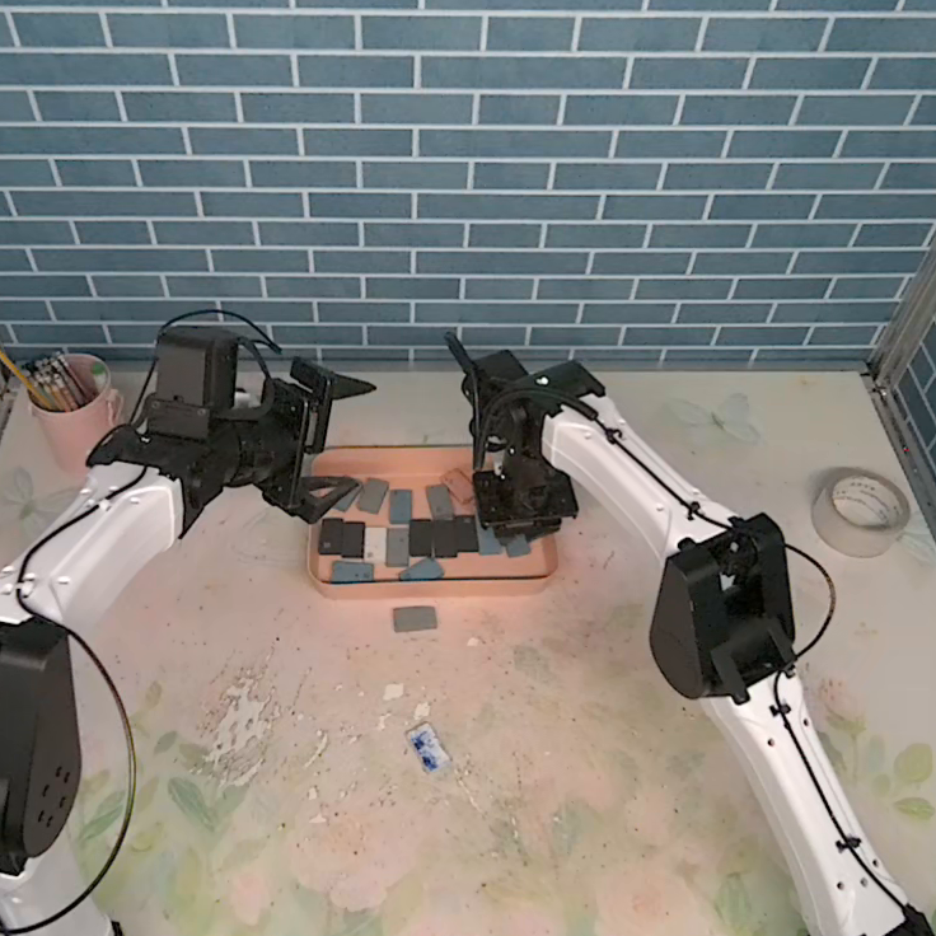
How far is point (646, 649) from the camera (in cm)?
73.5
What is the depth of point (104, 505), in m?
0.599
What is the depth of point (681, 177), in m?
1.055
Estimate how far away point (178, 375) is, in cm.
71.4
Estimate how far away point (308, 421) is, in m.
0.795
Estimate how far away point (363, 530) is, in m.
1.062
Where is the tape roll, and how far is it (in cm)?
(860, 514), 109.6 cm
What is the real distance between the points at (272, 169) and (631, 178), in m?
0.403
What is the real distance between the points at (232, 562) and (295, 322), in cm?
34.2
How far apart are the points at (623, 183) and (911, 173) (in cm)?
32.2
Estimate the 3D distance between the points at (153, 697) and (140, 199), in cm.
55.5
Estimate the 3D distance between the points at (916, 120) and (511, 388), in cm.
57.5
